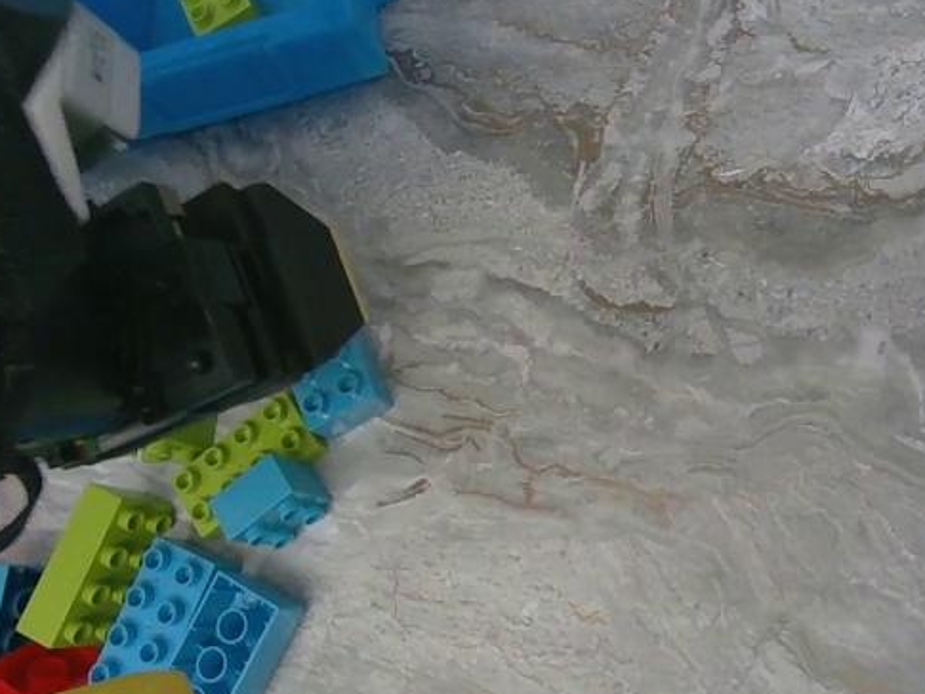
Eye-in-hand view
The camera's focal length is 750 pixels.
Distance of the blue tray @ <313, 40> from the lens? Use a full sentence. In this image, the depth of the blue tray @ <313, 40> is roughly 12.0 inches.
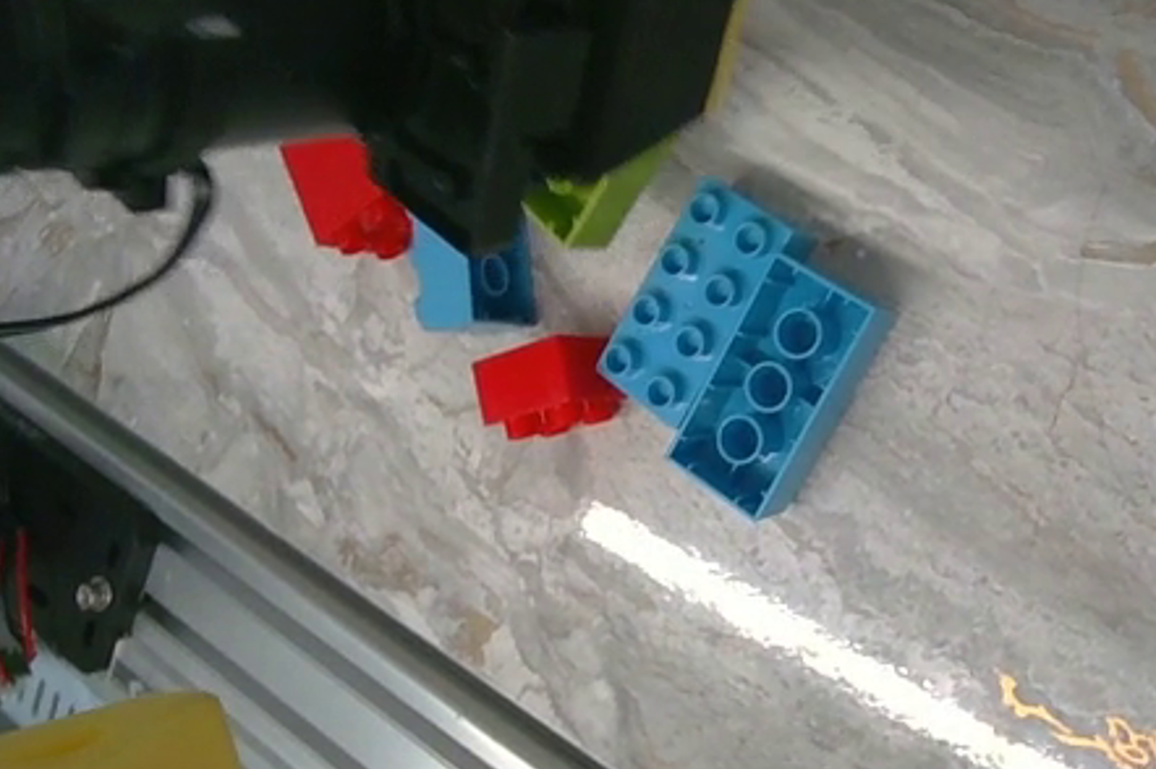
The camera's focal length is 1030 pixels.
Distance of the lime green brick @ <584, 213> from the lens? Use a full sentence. In this image, the depth of the lime green brick @ <584, 213> is roughly 10.3 inches.
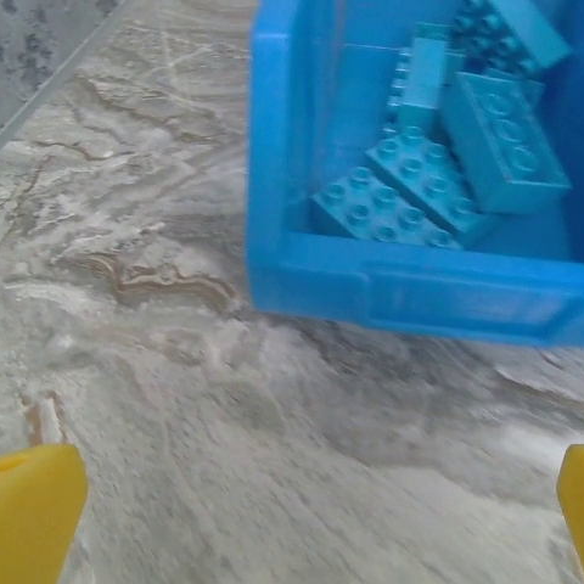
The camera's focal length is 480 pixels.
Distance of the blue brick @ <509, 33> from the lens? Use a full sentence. In this image, the depth of the blue brick @ <509, 33> is roughly 10.0 inches.
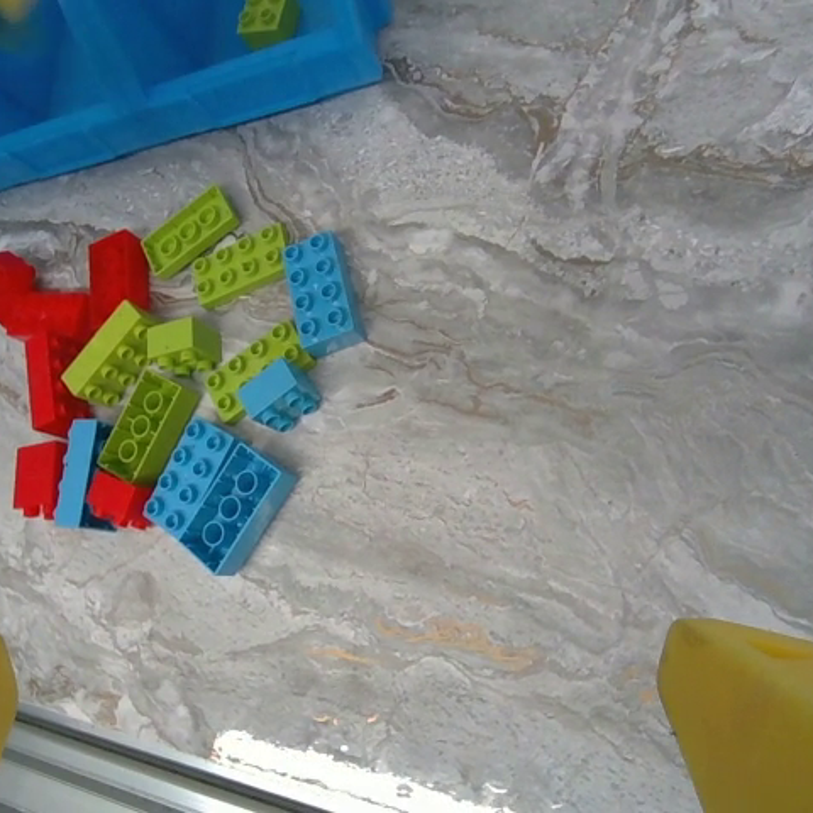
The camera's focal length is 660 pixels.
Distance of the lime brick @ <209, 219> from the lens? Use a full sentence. In this image, the depth of the lime brick @ <209, 219> is roughly 16.6 inches.
